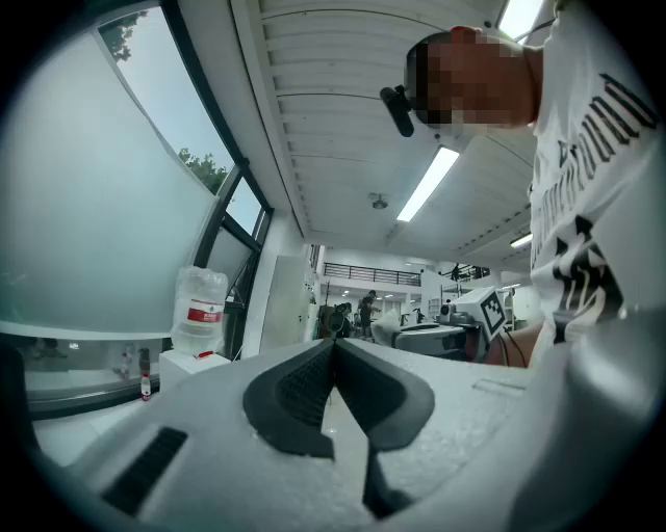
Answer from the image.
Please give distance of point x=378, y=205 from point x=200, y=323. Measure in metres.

1.99 m

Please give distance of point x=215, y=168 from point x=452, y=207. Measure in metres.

3.12 m

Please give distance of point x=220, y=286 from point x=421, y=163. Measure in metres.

2.20 m

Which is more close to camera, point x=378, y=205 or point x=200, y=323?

point x=200, y=323

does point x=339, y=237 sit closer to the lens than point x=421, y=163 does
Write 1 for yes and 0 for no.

0

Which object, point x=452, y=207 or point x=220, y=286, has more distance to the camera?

point x=452, y=207

